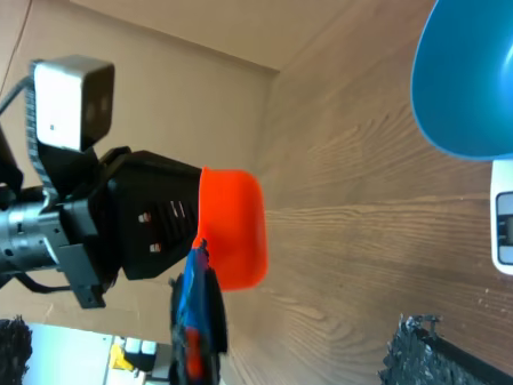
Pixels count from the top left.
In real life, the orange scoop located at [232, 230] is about 0.057 meters long.
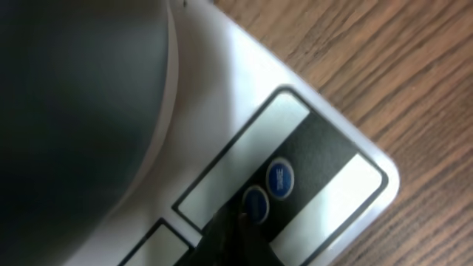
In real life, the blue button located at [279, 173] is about 0.016 meters long.
